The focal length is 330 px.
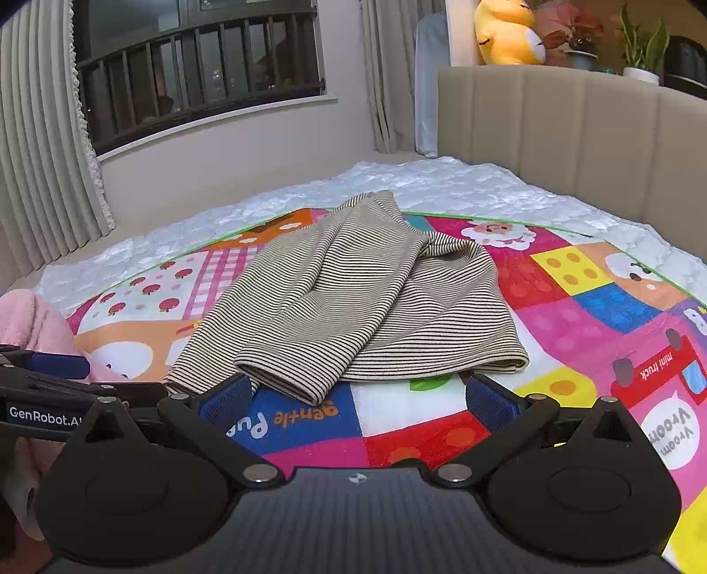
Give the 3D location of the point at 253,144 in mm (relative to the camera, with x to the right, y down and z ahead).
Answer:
(-536, -800, 1512)

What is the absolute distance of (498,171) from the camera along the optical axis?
0.805 meters

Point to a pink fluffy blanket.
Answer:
(26, 322)

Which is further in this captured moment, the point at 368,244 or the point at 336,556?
the point at 368,244

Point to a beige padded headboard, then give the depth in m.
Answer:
(574, 132), 0.591 m

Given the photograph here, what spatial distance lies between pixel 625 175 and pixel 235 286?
795 mm

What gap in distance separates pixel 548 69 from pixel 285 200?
76.6cm

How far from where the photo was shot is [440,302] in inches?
13.90

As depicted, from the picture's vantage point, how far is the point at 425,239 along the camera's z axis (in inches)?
16.41

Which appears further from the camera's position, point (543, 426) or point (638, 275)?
point (638, 275)

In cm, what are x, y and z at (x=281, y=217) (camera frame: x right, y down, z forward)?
(-15.2, -16.3, 63.3)

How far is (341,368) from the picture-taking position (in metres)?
0.276

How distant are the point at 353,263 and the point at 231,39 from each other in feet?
5.589

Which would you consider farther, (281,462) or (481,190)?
(481,190)

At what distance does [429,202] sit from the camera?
656mm

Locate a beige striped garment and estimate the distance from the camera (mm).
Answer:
(353, 300), 359 mm

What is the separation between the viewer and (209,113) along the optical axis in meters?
1.361

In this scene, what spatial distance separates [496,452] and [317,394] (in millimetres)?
203

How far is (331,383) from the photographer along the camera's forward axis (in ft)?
0.869

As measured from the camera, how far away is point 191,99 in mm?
1312

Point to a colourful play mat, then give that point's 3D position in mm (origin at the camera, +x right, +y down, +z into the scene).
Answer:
(574, 317), at (250, 22, 321)
